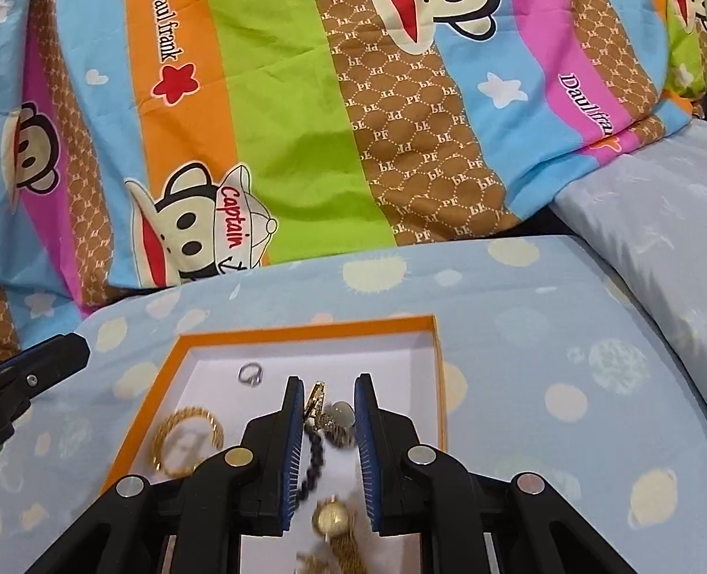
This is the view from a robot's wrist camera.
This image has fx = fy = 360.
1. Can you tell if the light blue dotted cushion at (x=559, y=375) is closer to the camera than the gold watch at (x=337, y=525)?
No
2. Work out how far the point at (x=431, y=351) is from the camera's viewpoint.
~247 mm
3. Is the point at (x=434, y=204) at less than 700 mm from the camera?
Yes
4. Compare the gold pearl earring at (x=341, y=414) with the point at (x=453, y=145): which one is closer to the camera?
The gold pearl earring at (x=341, y=414)
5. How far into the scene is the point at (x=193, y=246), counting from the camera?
~419 mm
